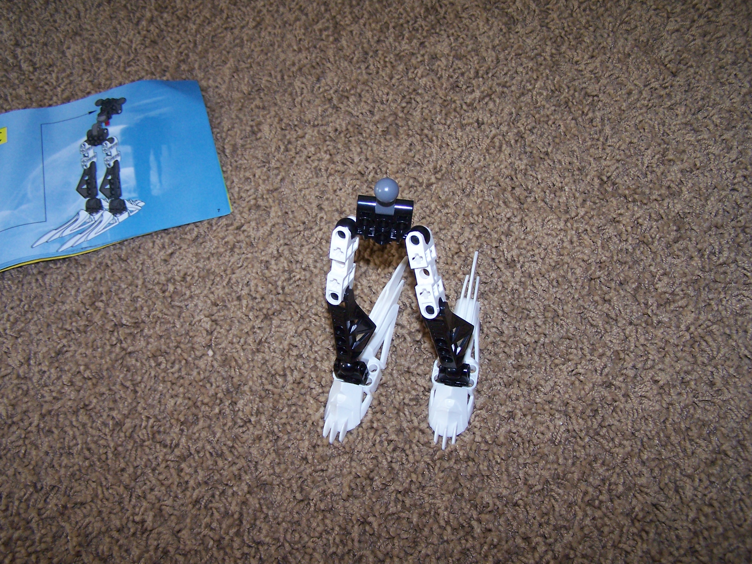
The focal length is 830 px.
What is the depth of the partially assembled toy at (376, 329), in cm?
39.1
